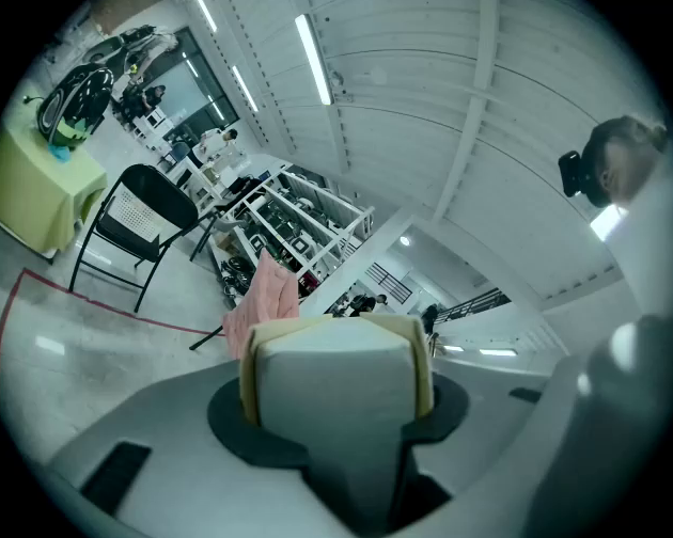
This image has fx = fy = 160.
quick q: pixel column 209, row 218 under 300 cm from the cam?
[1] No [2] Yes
2
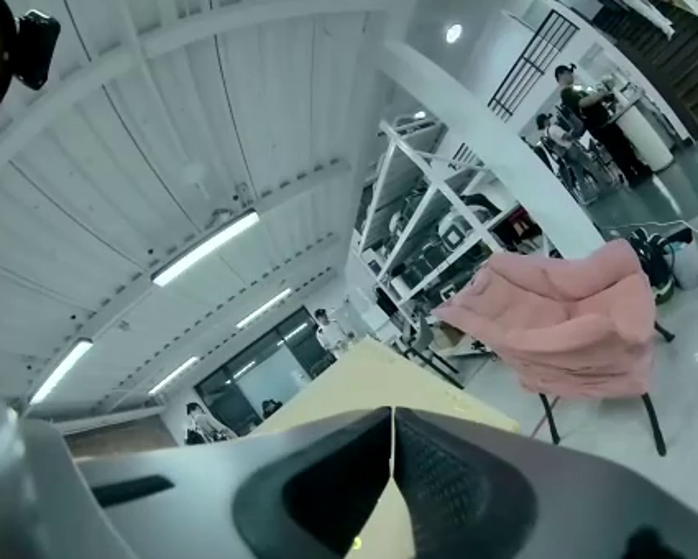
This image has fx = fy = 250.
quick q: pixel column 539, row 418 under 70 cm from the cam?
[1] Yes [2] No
2
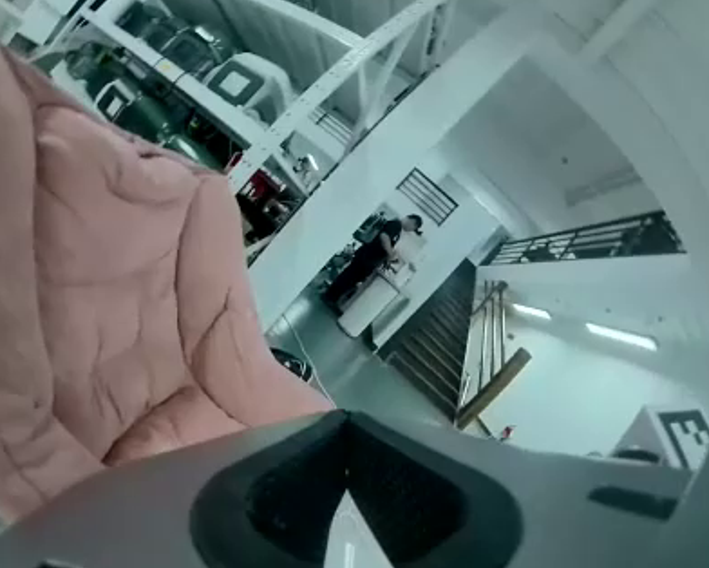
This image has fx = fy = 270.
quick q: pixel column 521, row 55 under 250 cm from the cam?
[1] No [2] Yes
2
